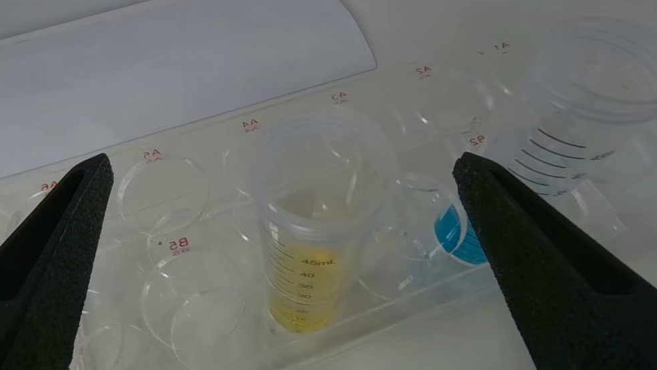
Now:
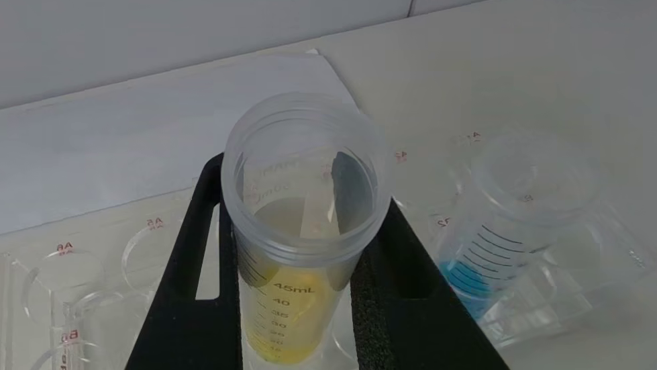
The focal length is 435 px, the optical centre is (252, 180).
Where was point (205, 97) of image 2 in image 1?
[193, 26]
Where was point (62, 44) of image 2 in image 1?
out of view
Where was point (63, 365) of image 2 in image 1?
hidden
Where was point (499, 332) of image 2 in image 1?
hidden
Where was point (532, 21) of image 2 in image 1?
out of view
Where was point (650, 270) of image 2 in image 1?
out of view
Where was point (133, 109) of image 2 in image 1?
[114, 43]
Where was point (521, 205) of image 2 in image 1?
[591, 100]
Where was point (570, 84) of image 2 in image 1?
[586, 0]
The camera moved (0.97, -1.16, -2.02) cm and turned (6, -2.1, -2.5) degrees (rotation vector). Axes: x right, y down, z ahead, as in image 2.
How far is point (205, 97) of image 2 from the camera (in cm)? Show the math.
Same point in image 1: (193, 26)
Lens distortion: small
With the camera's turn undone = (193, 26) rotated by (-6, 2.1, 2.5) degrees = (216, 74)
Parallax in y = 74 − 97 = -23 px
Pixels from centre = 74 − 180 = -106 px
Depth = (focal length × move down − pixels from centre × move ahead) ÷ parallax = (435 × (-1.16) − (-106) × (-2.02)) ÷ (-23) = (-504.6 − 214.12) ÷ (-23) = -718.72 ÷ (-23) = 31.2 cm
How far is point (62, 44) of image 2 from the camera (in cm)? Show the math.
Same point in image 1: out of view, so can't triangulate
Estimated depth ≈ 30.2 cm
